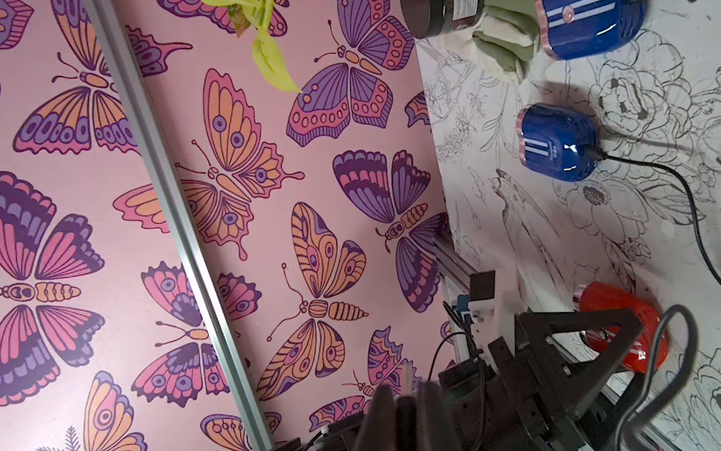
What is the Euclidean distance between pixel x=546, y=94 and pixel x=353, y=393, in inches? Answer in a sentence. The 3D distance between pixel x=546, y=94 and pixel x=353, y=393 comes to 26.5 in.
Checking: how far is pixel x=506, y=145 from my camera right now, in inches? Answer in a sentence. The z-distance from the camera to pixel x=506, y=145 is 17.0 in.
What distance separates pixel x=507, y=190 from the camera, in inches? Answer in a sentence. The image puts pixel x=507, y=190 at a depth of 18.3 in.
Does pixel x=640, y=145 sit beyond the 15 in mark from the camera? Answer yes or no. No.
